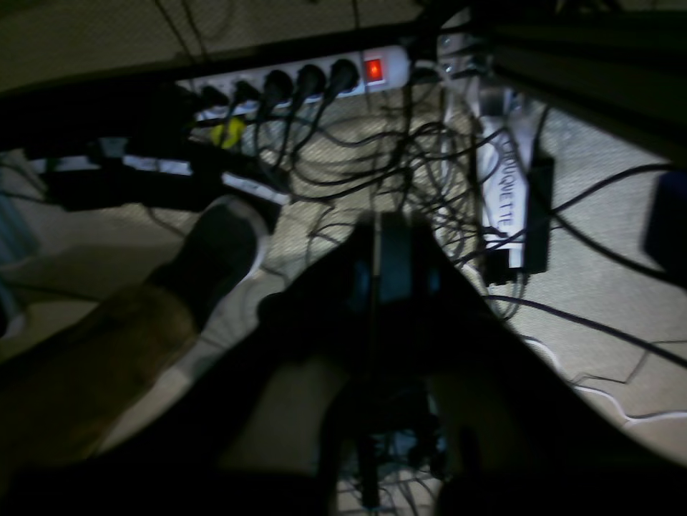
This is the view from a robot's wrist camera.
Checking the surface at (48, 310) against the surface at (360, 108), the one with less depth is the surface at (360, 108).
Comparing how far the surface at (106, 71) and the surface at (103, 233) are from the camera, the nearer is the surface at (106, 71).
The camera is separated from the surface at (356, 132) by 50.6 centimetres.
